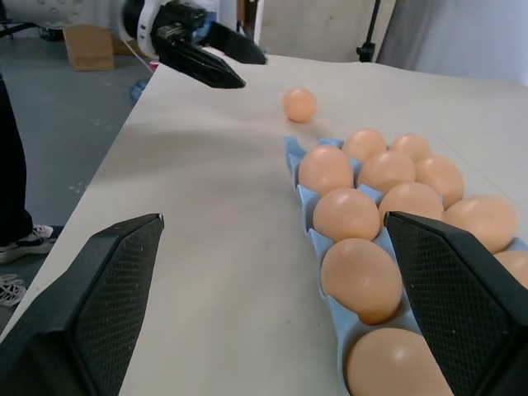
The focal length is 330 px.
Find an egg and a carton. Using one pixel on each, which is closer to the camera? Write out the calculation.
Egg: at (299, 104), depth: about 40.5 cm
Carton: at (306, 206), depth: about 22.8 cm
Compare the depths: 22.8 < 40.5
Answer: carton
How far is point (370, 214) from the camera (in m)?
0.209
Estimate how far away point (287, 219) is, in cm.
26.2
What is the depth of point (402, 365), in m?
0.140
